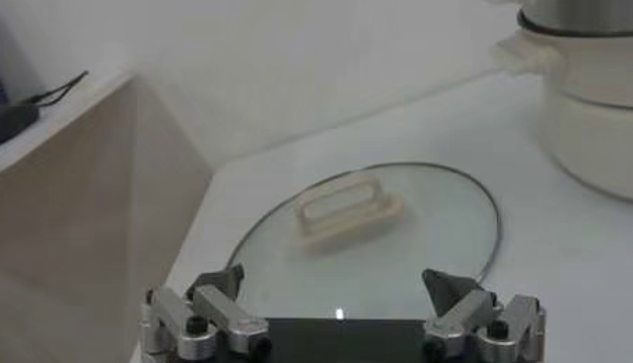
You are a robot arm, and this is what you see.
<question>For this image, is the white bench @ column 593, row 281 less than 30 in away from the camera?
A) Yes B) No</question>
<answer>A</answer>
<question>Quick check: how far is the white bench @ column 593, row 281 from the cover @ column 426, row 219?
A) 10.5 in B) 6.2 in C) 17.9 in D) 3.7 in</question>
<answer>B</answer>
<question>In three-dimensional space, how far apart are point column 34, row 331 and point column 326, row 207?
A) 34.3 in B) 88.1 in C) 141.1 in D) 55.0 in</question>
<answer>A</answer>
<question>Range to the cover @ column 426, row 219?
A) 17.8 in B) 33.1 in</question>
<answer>A</answer>
